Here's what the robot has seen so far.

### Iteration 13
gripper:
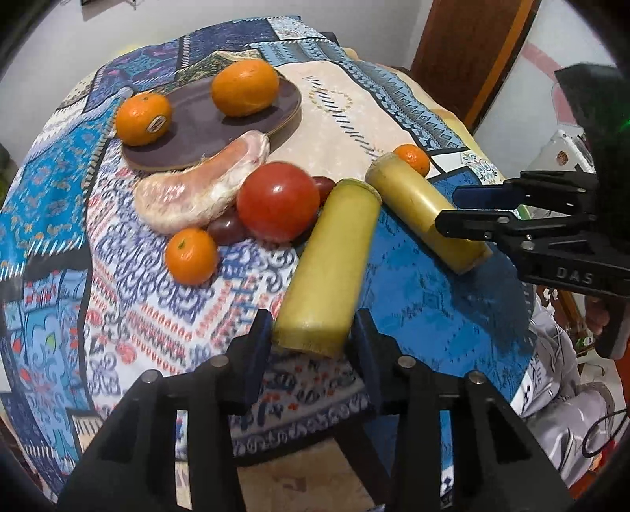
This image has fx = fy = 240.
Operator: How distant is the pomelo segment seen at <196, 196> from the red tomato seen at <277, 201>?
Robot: 5.9cm
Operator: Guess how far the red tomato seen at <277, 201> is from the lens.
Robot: 12.3cm
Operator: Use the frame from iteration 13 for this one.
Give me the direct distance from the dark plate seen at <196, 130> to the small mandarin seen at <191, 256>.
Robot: 15.2cm

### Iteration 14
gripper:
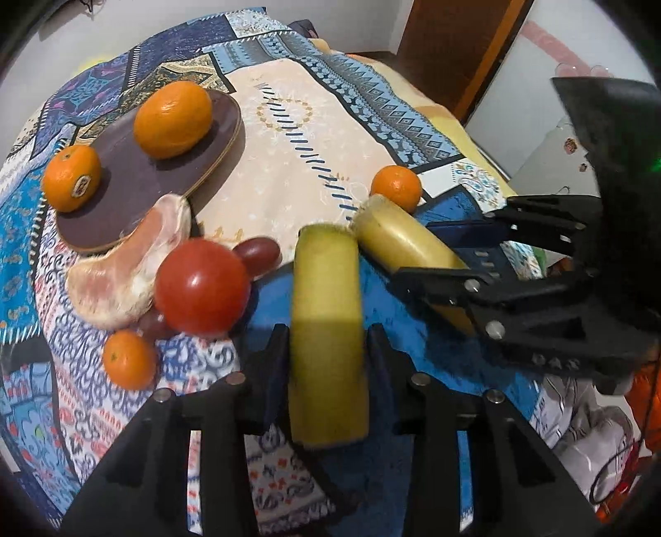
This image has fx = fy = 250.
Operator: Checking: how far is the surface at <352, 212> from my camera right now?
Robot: 17.1cm
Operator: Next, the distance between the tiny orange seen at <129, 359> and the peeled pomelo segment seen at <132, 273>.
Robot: 4.5cm
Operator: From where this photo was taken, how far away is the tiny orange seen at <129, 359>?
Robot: 9.1cm

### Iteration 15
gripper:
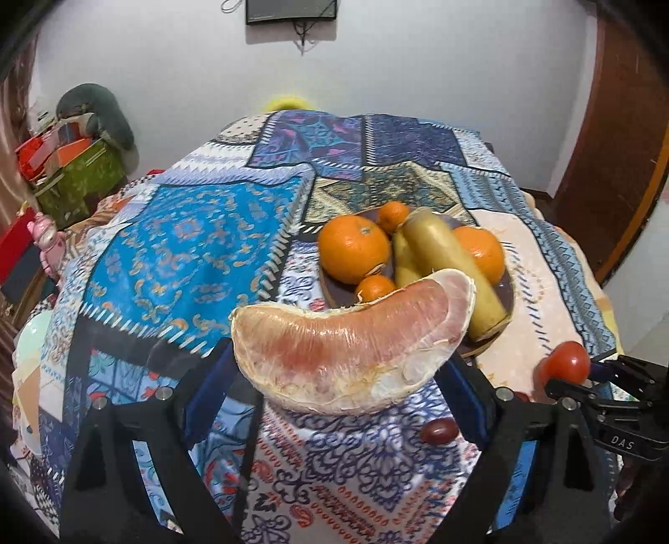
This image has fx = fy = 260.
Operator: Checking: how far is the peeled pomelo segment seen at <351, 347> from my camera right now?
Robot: 9.2cm
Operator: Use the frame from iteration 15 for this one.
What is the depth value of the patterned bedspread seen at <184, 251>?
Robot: 22.5cm

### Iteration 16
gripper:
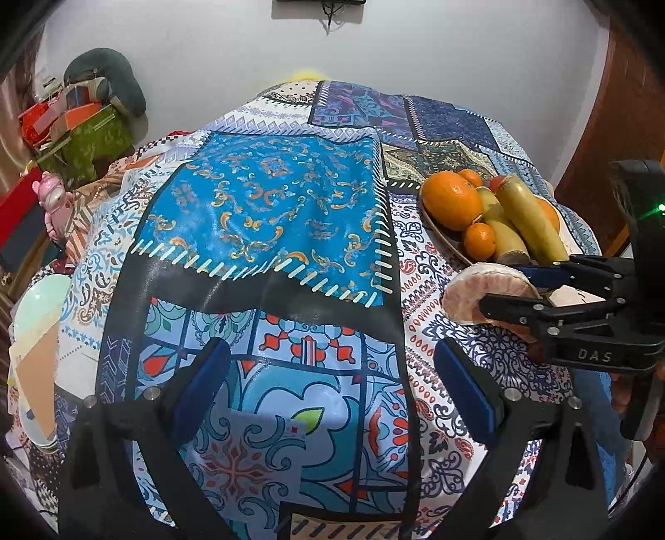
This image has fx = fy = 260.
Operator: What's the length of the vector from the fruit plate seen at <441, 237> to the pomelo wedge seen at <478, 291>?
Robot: 6.4cm

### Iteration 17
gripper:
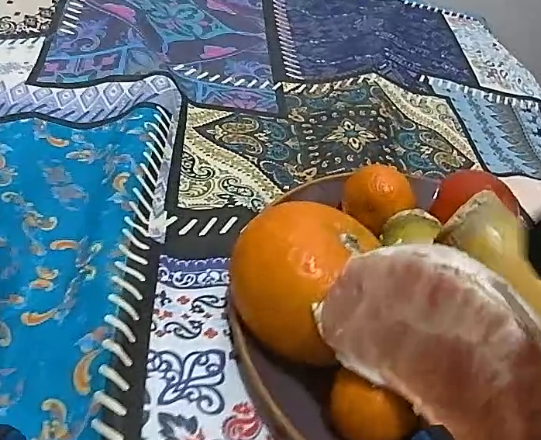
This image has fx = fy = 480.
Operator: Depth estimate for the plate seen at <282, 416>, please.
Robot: 14.4cm
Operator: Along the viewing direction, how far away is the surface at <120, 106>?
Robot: 29.4cm
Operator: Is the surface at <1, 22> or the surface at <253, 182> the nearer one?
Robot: the surface at <253, 182>
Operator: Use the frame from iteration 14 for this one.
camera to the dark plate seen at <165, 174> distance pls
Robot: 15.5cm
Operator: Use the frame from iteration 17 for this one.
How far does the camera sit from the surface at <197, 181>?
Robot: 26.3cm
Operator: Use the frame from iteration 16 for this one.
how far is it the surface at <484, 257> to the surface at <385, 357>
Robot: 12.6cm
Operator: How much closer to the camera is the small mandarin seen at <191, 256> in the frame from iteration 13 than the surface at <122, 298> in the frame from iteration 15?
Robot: 5.9cm
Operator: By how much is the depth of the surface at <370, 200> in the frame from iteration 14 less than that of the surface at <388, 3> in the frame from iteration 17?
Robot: 35.4cm
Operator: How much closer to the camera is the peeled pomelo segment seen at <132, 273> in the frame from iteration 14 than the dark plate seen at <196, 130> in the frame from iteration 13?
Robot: 9.2cm
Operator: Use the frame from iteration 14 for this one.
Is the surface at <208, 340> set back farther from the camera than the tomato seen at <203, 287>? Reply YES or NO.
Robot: YES
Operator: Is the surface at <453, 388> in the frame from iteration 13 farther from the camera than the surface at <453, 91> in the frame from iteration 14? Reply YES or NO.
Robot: NO
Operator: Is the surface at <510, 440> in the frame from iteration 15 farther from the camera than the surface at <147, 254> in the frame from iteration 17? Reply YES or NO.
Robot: NO
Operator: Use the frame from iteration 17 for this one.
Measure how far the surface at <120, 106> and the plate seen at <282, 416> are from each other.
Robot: 22.8cm
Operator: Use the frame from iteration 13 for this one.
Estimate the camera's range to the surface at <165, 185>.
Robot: 13.9cm
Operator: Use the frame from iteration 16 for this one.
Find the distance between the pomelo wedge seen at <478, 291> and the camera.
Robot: 15.7cm
